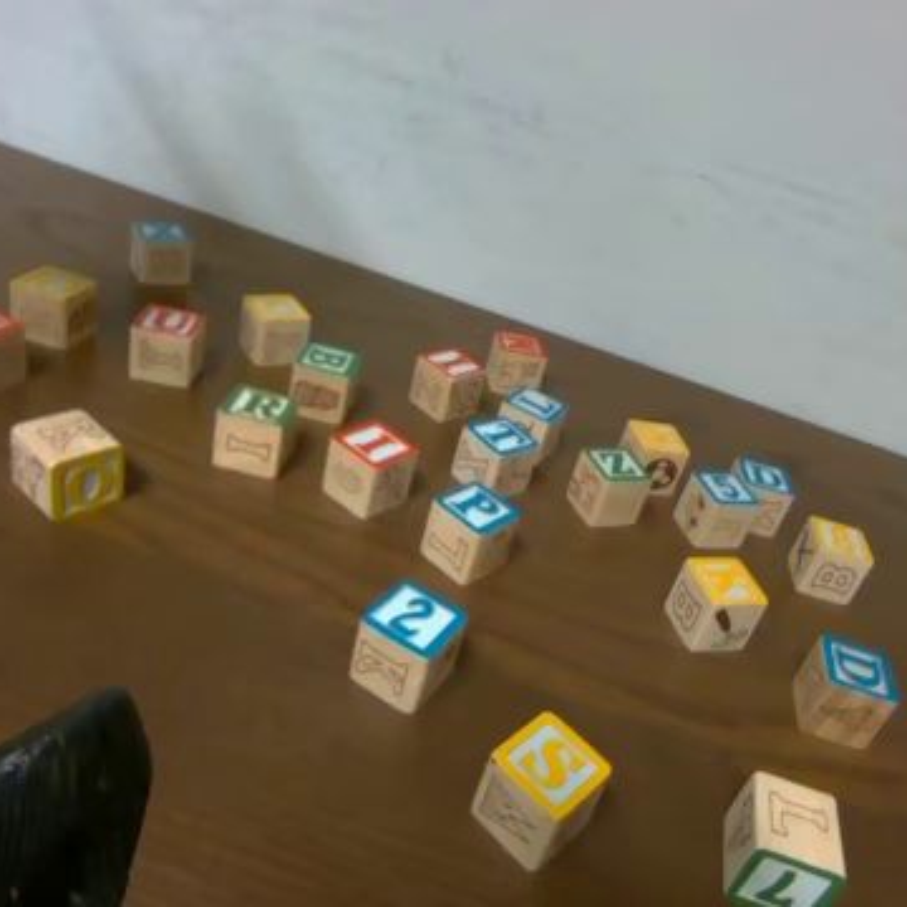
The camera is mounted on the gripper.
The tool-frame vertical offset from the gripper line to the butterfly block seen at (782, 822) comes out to 5.9 inches down.
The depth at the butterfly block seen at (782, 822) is 10.4 inches.
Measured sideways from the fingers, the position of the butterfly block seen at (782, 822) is 3.1 inches right.
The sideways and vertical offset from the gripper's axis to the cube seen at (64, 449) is 7.4 inches left and 2.4 inches down.
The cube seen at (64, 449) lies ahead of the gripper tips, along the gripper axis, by 8.5 inches.
